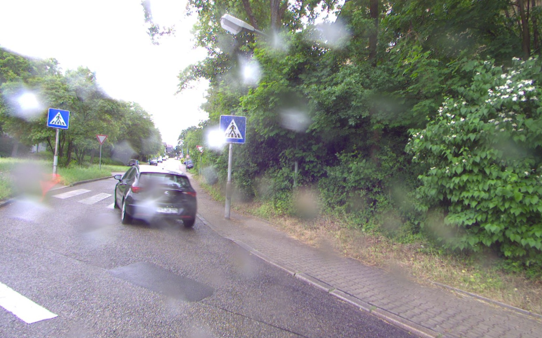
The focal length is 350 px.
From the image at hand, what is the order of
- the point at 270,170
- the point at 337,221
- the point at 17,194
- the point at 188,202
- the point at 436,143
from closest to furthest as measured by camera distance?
the point at 436,143
the point at 188,202
the point at 337,221
the point at 17,194
the point at 270,170

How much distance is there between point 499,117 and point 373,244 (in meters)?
3.49

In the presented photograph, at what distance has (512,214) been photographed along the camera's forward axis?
542 centimetres

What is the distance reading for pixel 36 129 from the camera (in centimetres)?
1793

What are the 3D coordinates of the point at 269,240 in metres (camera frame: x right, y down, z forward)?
(-0.05, 1.61, 7.99)

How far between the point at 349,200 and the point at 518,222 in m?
4.46

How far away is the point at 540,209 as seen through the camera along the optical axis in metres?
5.08

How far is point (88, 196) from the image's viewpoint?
12.9 metres

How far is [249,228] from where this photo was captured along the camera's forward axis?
968cm

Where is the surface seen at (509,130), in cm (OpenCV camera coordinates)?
(365, -57, 536)

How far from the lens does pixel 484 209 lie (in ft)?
18.6

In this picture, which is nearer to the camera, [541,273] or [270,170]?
[541,273]

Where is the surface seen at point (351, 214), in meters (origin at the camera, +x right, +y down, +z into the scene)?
(2.14, 1.18, 9.17)

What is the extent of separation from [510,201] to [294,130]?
584 cm

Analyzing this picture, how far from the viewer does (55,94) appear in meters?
17.6

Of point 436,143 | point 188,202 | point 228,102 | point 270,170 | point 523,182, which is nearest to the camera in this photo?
point 523,182

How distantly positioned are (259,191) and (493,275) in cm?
900

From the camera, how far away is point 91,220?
8.37 metres

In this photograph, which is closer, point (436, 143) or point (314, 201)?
point (436, 143)

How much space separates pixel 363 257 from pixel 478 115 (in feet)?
10.7

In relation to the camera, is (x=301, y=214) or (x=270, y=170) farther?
(x=270, y=170)

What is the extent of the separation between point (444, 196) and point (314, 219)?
4152 millimetres

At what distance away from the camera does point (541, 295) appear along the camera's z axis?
5.14 m
